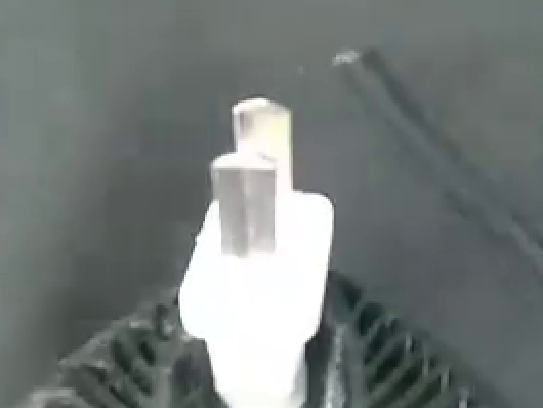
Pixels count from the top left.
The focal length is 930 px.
[INFO] the white two-prong plug at (x=259, y=253) range from camera: 109 mm
[INFO] camera range to point (x=220, y=242): 111 mm
[INFO] point (x=105, y=87) depth (from camera): 225 mm
[INFO] point (x=253, y=48) camera depth: 217 mm
[INFO] depth reading for point (x=111, y=68): 223 mm
[INFO] distance from point (x=111, y=68) to the white two-prong plug at (x=259, y=253): 125 mm
[INFO] point (x=123, y=165) minus point (x=115, y=355) depth: 119 mm
